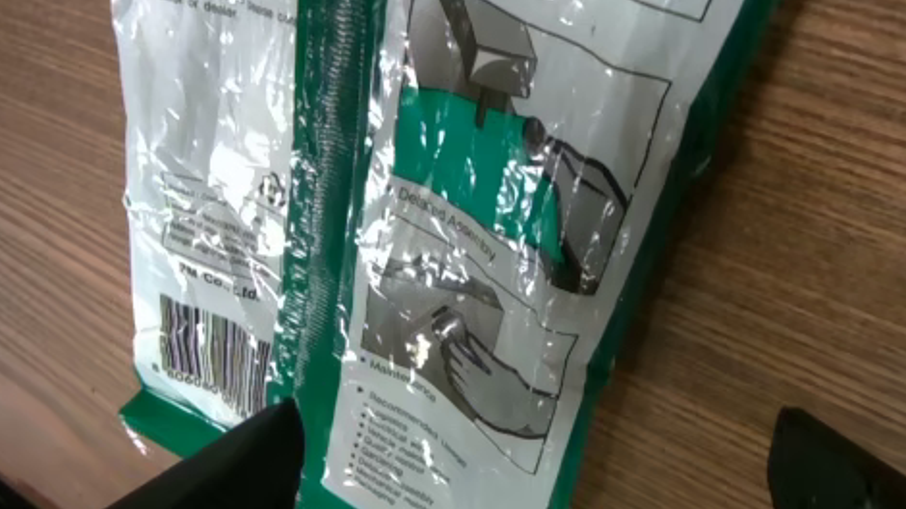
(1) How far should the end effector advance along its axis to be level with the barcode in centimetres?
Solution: ~6.6 centimeters
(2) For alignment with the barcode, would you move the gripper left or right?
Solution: left
